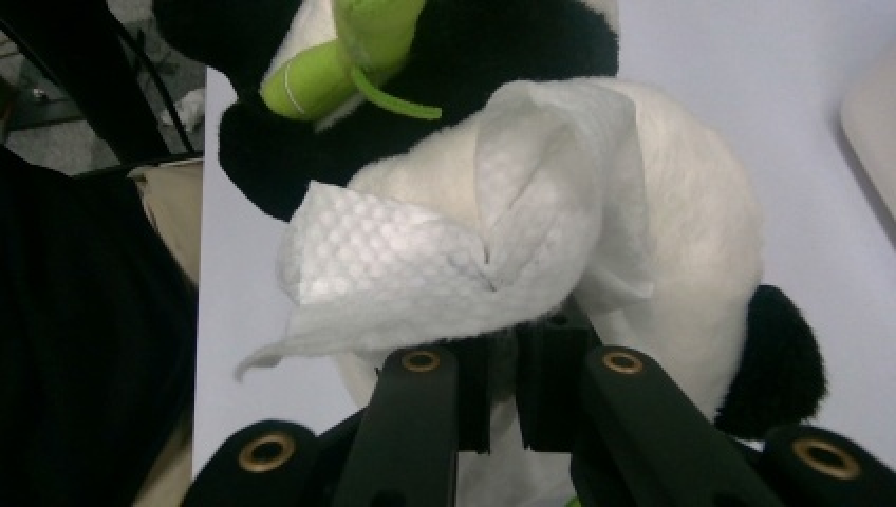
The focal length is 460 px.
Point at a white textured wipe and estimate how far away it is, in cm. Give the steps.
Position in the image: (406, 275)
Opposite edges: (285, 241), (642, 186)
Apparent size = √((642 - 285)² + (241 - 186)²) = 361 px
Actual size ≈ 7.0 cm
Depth = focal length × actual size / apparent size = 460 × 7.0 / 361 = 8.9 cm
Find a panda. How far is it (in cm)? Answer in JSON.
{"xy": [713, 322], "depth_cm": 9.3}
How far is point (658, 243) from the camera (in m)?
0.09
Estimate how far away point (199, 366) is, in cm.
19.8
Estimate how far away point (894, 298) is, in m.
0.20
